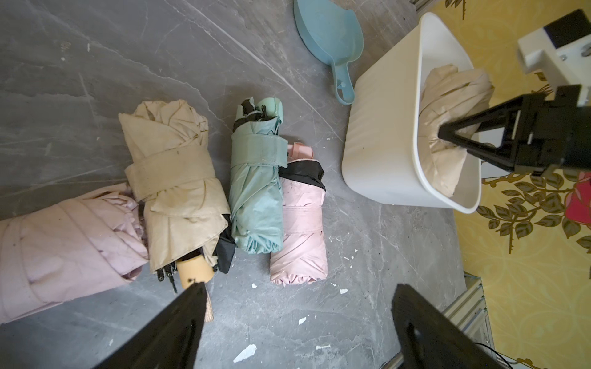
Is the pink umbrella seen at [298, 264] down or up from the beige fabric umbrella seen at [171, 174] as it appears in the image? Down
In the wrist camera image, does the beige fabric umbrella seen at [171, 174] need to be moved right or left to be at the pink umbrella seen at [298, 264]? Right
